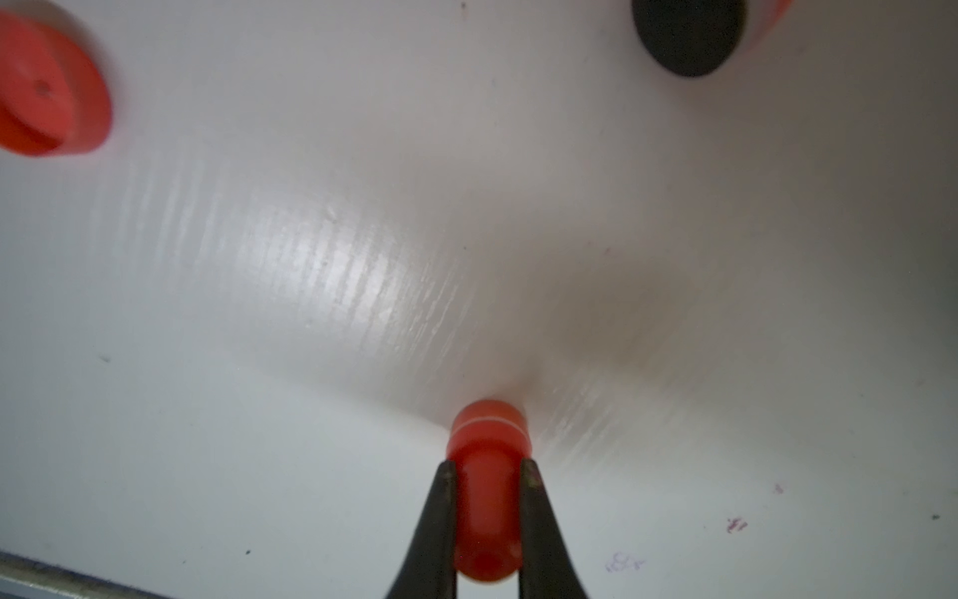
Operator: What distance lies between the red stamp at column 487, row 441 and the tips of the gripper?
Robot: 0.5 inches
